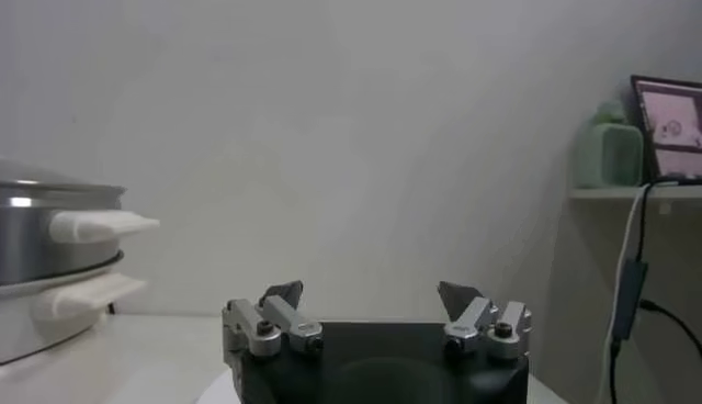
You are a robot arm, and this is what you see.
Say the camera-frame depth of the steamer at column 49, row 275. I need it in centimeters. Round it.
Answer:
28 cm.
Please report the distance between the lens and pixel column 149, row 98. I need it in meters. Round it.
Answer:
0.62 m.
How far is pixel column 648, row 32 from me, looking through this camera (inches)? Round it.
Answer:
30 in.
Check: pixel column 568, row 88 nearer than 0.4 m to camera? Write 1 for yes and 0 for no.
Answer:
0
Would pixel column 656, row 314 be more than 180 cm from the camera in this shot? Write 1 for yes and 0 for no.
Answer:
0
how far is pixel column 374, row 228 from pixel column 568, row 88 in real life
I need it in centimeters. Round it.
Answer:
49 cm.
